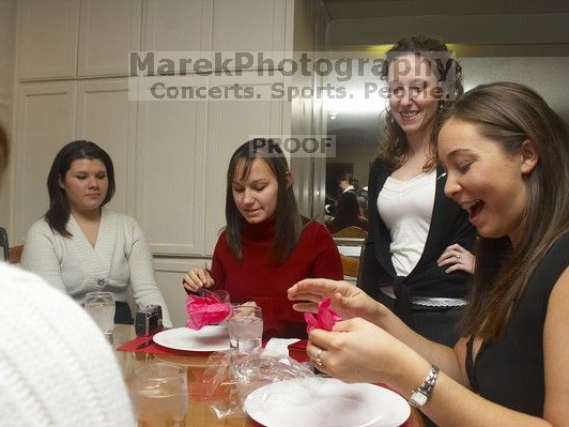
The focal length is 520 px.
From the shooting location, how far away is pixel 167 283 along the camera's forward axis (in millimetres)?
3057

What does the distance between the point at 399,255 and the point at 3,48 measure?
2.75 meters

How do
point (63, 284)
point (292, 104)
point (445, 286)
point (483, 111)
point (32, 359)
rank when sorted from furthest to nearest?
point (292, 104) → point (63, 284) → point (445, 286) → point (483, 111) → point (32, 359)

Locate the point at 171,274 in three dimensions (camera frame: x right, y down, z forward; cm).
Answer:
(-66, 35, 305)

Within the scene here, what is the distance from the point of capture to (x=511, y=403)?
0.86 m

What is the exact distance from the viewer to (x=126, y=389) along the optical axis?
454 mm

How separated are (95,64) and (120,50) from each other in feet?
0.60

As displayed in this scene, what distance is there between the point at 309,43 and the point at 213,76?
0.65m

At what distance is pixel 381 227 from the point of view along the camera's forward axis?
1791mm

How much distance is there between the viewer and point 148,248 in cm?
241

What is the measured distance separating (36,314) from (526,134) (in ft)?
2.60

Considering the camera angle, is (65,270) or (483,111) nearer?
(483,111)

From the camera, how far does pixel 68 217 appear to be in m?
2.27

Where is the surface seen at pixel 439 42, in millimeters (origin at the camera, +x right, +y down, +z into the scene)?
(521, -577, 1757)

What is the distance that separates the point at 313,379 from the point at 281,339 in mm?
345

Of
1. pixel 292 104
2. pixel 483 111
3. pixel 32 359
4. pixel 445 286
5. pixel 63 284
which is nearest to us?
pixel 32 359

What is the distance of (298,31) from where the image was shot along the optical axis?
9.60 ft

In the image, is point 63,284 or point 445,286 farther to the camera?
point 63,284

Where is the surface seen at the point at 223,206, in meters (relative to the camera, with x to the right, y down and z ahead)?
(-0.35, -0.04, 2.96)

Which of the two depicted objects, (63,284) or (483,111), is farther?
(63,284)

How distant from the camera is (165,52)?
118 inches

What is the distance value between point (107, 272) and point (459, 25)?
8.35 ft

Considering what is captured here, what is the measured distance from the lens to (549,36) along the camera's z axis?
10.4 ft
